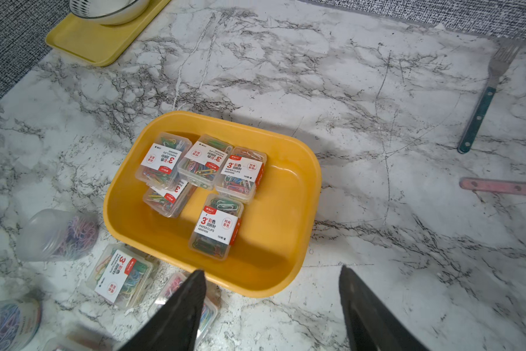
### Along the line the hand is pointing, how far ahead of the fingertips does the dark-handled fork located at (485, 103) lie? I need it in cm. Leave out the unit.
24.3

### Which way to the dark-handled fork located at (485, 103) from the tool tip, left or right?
right

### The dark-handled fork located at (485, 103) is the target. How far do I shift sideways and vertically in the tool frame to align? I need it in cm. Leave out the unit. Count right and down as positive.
[31.5, -4.0]

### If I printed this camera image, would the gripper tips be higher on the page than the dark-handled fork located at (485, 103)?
no

